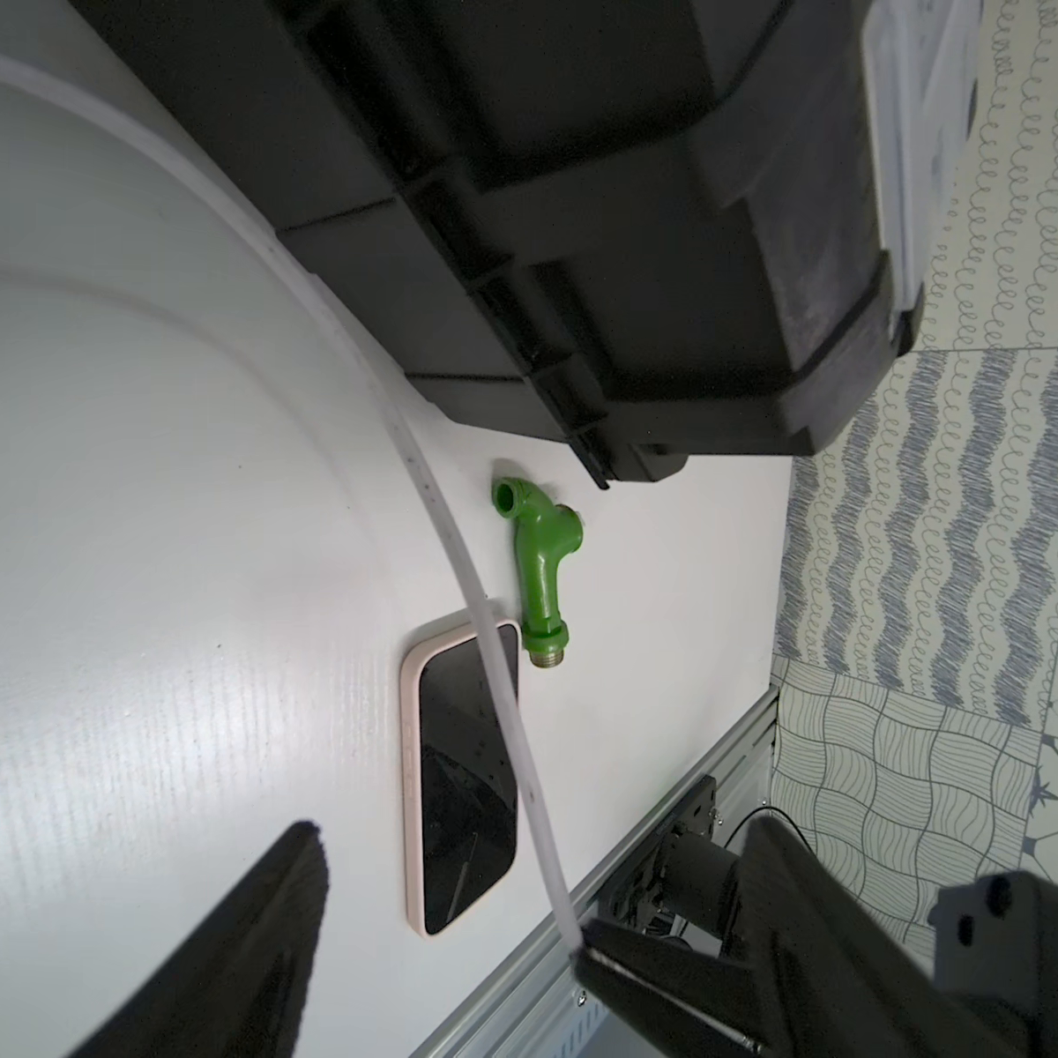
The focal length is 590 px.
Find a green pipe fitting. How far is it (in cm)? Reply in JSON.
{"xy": [541, 558], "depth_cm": 31.8}
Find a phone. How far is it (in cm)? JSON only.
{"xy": [459, 778], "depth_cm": 30.5}
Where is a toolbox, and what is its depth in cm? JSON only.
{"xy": [614, 229], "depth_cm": 12.7}
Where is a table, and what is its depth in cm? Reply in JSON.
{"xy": [19, 549], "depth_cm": 16.5}
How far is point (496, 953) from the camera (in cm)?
36.0
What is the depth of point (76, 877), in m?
0.19
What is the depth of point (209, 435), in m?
0.20
